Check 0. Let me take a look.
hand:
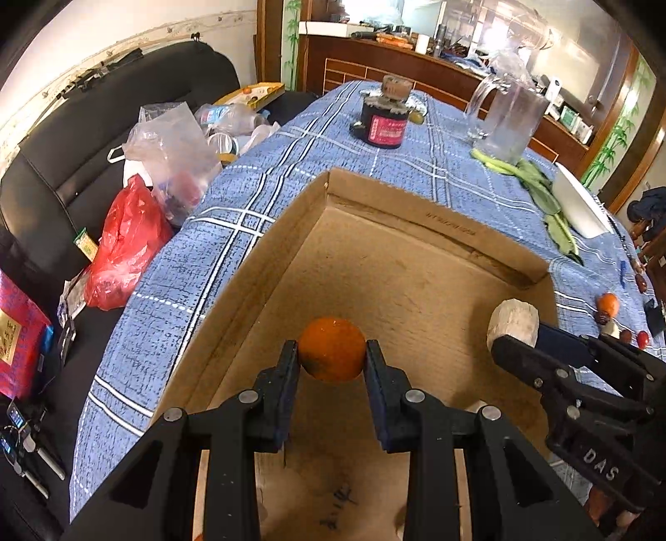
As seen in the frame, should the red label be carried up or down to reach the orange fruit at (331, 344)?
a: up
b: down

b

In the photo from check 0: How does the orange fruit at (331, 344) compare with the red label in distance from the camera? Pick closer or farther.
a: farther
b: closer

b

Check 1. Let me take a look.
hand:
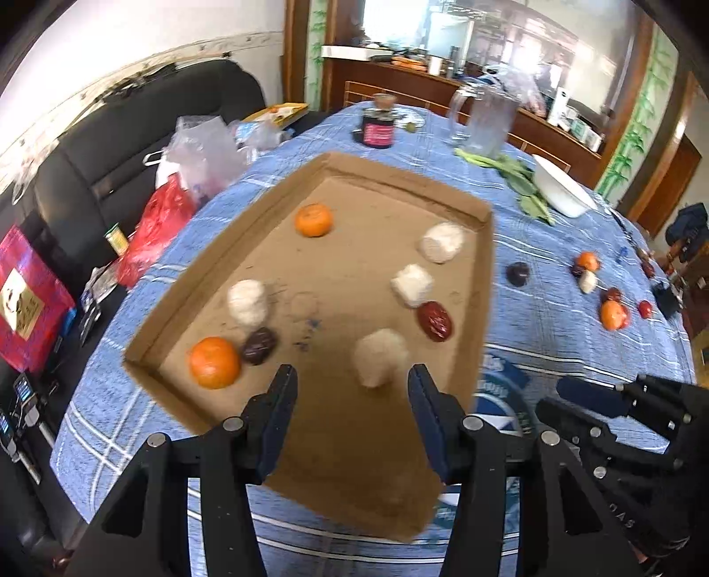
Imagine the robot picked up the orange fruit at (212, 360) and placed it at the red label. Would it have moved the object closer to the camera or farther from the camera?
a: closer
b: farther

b

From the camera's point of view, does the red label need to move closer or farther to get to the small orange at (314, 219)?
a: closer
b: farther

a

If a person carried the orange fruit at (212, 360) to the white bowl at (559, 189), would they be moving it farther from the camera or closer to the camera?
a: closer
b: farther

b

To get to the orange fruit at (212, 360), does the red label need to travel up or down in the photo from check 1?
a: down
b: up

a

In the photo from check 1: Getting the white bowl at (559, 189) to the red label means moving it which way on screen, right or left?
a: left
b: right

a

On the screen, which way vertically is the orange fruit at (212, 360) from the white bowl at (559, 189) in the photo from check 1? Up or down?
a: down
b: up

a

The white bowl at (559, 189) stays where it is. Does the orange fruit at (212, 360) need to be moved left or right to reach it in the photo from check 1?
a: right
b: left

a

